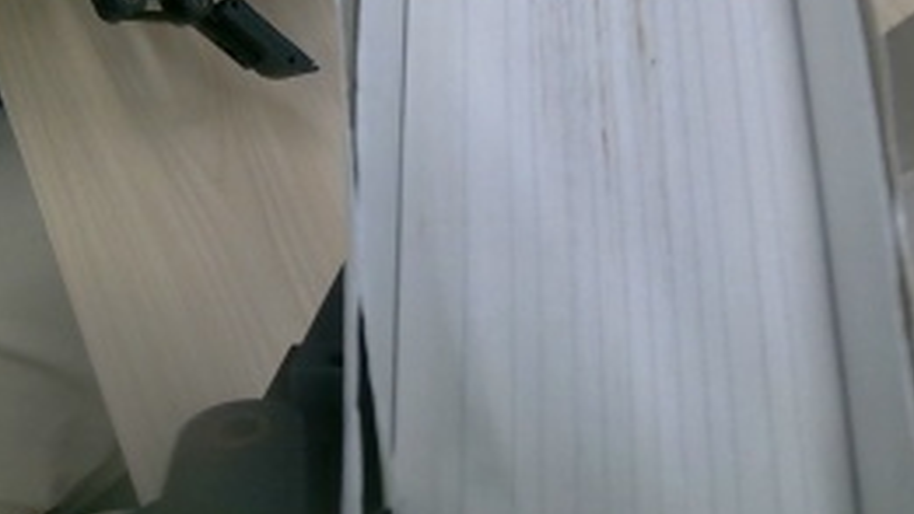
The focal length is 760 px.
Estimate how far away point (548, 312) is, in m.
0.072
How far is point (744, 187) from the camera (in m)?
0.074
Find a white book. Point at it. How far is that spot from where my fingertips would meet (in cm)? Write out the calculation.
Where the fingertips would meet: pixel (549, 298), depth ≈ 11.2 cm
White book: pixel (628, 270), depth ≈ 7.3 cm
Forward = object depth - fingertip depth = 7.3 - 11.2 = -3.9 cm
Right of the fingertips ≈ 0.4 cm
Down from the fingertips ≈ -0.5 cm
Distance = √(forward² + right² + down²) = √((-3.9)² + 0.4² + (-0.5)²) = 4.0 cm
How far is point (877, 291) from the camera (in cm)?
6.9
